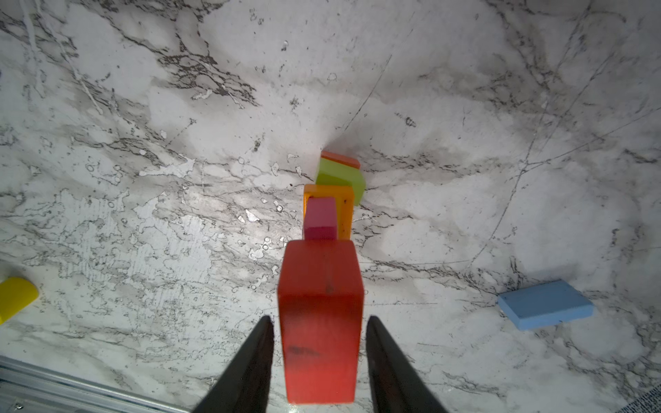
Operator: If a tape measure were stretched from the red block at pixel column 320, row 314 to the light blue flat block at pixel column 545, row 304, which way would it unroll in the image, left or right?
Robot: right
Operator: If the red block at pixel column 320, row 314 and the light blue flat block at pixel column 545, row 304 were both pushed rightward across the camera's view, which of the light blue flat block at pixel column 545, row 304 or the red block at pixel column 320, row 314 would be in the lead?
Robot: the light blue flat block
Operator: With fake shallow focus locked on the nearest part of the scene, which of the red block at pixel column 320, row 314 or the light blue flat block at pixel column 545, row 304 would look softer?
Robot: the light blue flat block
